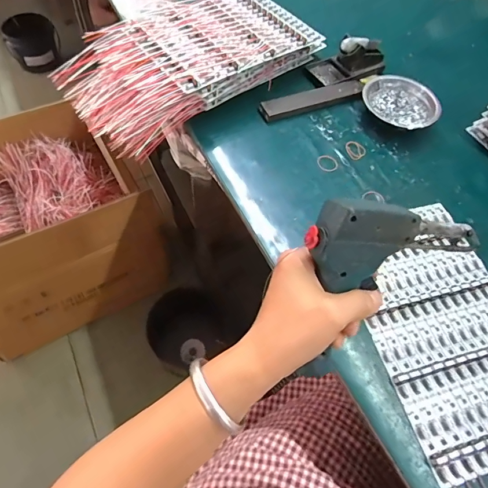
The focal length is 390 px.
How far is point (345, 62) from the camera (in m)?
0.69
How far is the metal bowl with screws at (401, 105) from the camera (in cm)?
66.5
